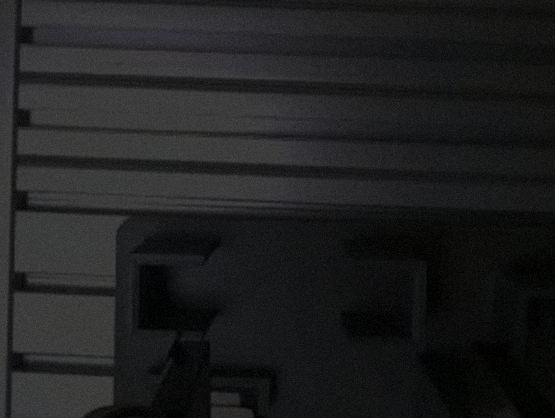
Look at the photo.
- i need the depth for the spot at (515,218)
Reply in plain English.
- I'd say 34.2 cm.
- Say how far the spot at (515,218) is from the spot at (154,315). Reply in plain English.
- They're about 17.6 cm apart.
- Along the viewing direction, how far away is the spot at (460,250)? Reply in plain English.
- It's 34.0 cm away.
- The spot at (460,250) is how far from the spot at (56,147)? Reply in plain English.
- That's roughly 19.9 cm.
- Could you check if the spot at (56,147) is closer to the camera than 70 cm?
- yes
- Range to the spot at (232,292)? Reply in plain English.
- That's 34.3 cm.
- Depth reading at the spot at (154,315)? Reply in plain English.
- Looks like 32.8 cm.
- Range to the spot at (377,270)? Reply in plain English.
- It's 34.0 cm away.
